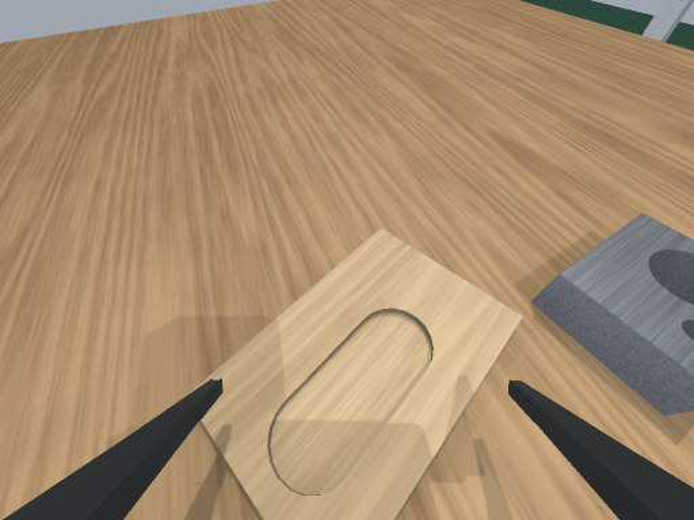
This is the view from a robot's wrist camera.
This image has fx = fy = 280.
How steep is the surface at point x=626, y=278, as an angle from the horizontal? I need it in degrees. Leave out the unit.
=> 0
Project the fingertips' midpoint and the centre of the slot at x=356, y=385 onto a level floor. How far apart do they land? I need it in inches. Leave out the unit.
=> 0.3
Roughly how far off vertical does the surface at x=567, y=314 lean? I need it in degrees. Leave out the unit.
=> 0
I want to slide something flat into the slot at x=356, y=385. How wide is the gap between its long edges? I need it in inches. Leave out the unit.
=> 1.6
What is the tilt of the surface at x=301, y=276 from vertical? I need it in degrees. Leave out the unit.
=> 90
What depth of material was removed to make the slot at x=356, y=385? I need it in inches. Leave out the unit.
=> 0.2
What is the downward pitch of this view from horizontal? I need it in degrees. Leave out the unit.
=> 53
